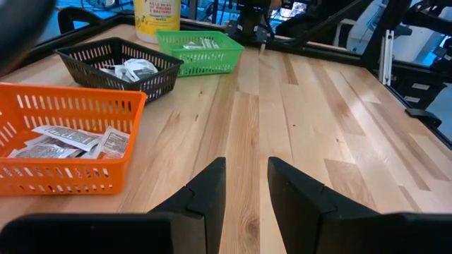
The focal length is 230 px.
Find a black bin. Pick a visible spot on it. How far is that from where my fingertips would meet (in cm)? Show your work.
Where the fingertips would meet: pixel (248, 169), depth: about 11.0 cm
Black bin: pixel (88, 56), depth: about 37.8 cm
Ahead = object depth - fingertip depth = 37.8 - 11.0 = 26.8 cm
Right of the fingertips: about -24.1 cm
Down from the fingertips: about -14.0 cm
Total distance = sqrt(ahead^2 + right^2 + down^2) = sqrt(26.8^2 + (-24.1)^2 + (-14.0)^2) = 38.7 cm
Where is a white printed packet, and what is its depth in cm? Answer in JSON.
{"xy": [39, 151], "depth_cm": 22.5}
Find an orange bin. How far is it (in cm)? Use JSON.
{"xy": [88, 109], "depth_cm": 26.4}
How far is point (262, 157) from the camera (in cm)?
29.2
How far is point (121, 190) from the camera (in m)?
0.21
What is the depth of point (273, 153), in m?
0.30
